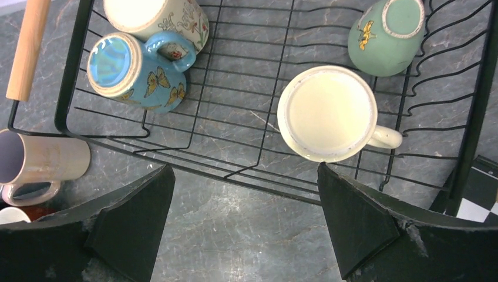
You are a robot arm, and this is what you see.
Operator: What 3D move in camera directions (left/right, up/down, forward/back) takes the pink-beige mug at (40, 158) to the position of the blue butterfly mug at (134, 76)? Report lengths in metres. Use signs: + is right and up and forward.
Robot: [0.186, 0.105, -0.088]
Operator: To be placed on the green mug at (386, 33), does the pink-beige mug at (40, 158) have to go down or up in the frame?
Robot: up
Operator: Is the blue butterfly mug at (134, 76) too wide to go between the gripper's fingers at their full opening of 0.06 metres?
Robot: yes
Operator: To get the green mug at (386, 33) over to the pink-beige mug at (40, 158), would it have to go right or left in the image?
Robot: left
